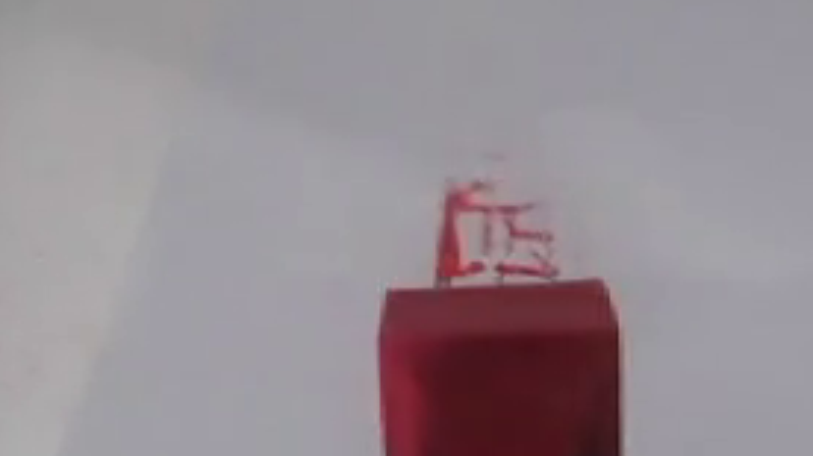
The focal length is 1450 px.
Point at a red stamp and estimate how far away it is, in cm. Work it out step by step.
Pixel: (496, 239)
Edges: (440, 234), (549, 229)
Size in pixels = √((549 − 440)² + (234 − 229)²) = 109 px
Real size ≈ 1.4 cm
Distance = focal length × real size ÷ size in pixels = 1450 × 1.4 ÷ 109 = 18.6 cm
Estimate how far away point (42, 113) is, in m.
0.179
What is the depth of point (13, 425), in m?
0.185
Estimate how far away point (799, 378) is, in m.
0.200
